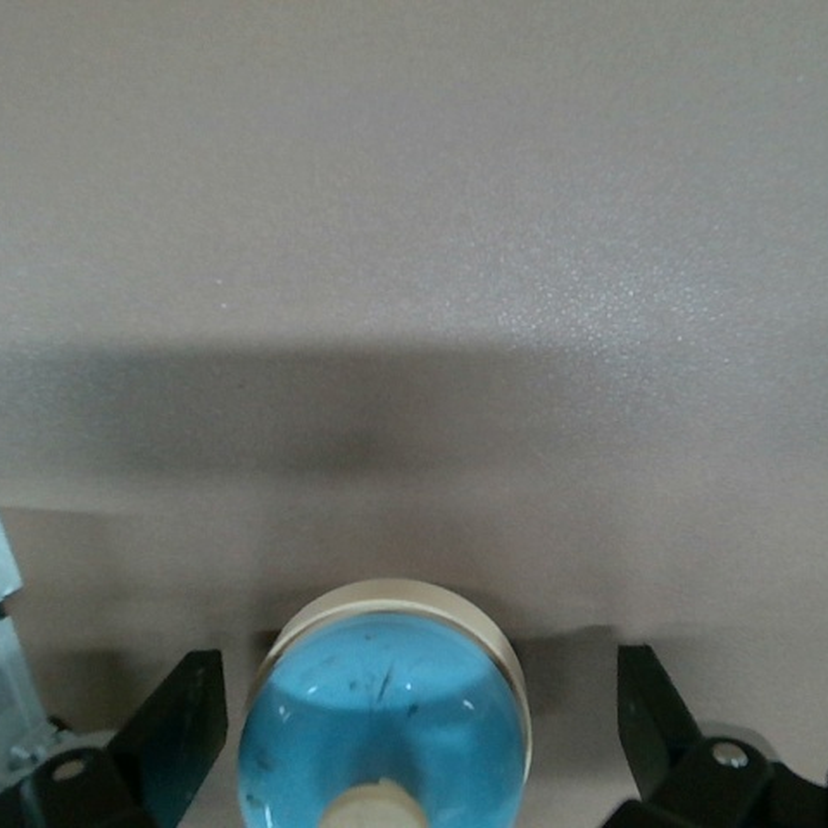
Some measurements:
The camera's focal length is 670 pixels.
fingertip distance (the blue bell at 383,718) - 4.1 centimeters.
